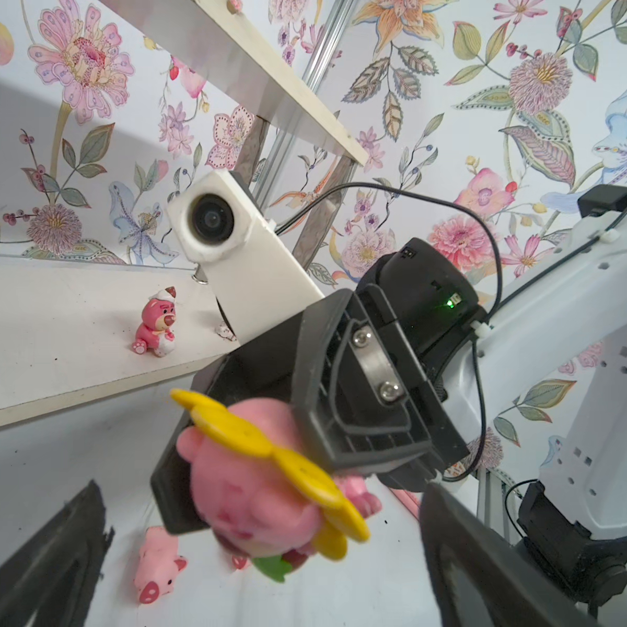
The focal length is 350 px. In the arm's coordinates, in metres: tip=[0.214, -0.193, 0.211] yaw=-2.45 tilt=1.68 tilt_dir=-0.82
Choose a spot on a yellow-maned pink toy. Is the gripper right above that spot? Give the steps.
Yellow-maned pink toy: pixel (251, 489)
Spot straight below the gripper: (260, 508)
Gap right in the image ≈ -0.010 m
Gap up in the image ≈ -0.014 m (as if seen from straight overhead; perspective puts the point's pixel above the landing spot)
Image right, in the arm's axes = (cos(yaw), sin(yaw)) = (cos(-2.45), sin(-2.45)) = (-0.770, -0.638)
Image up, in the arm's axes = (-sin(yaw), cos(yaw)) = (0.638, -0.770)
Move = gap right * image right + gap up * image up = -0.010 * (-0.770, -0.638) + (-0.014) * (0.638, -0.770) = (-0.001, 0.017) m
Target = tip + move = (0.214, -0.193) + (-0.001, 0.017) = (0.213, -0.176) m
Distance to move = sqrt((-0.001)^2 + 0.017^2) = 0.017 m
Lined up (within 0.02 m)? 0.017 < 0.02, so yes
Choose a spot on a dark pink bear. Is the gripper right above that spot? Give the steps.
Dark pink bear: pixel (157, 325)
Spot straight below the gripper: (260, 508)
Gap right in the image ≈ -0.070 m
Gap up in the image ≈ 0.265 m
Image right, in the arm's axes = (cos(yaw), sin(yaw)) = (cos(-2.45), sin(-2.45)) = (-0.770, -0.638)
Image up, in the arm's axes = (-sin(yaw), cos(yaw)) = (0.638, -0.770)
Move = gap right * image right + gap up * image up = -0.070 * (-0.770, -0.638) + 0.265 * (0.638, -0.770) = (0.223, -0.159) m
Target = tip + move = (0.214, -0.193) + (0.223, -0.159) = (0.437, -0.352) m
Distance to move = sqrt(0.223^2 + (-0.159)^2) = 0.274 m
Lined up (within 0.02 m)? 0.274 >= 0.02, so no
